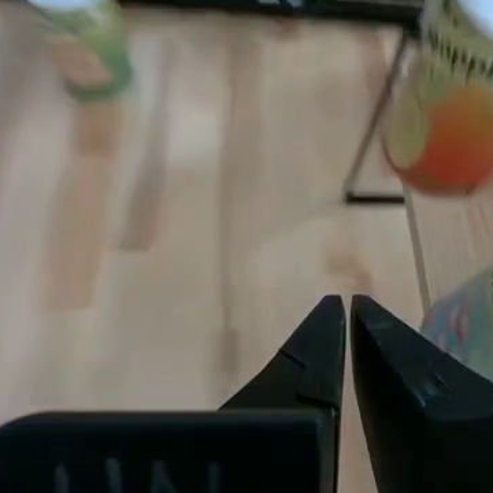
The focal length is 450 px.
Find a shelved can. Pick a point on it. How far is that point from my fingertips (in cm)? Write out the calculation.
Where the fingertips would meet: pixel (356, 322), depth ≈ 10.9 cm
Shelved can: pixel (82, 22), depth ≈ 34.4 cm
Forward = object depth - fingertip depth = 34.4 - 10.9 = 23.5 cm
Right of the fingertips ≈ -18.8 cm
Down from the fingertips ≈ -19.1 cm
Distance = sqrt(forward^2 + right^2 + down^2) = sqrt(23.5^2 + (-18.8)^2 + (-19.1)^2) = 35.6 cm
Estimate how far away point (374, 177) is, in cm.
41.8
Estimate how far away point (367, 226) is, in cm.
39.6
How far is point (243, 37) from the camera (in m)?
0.47
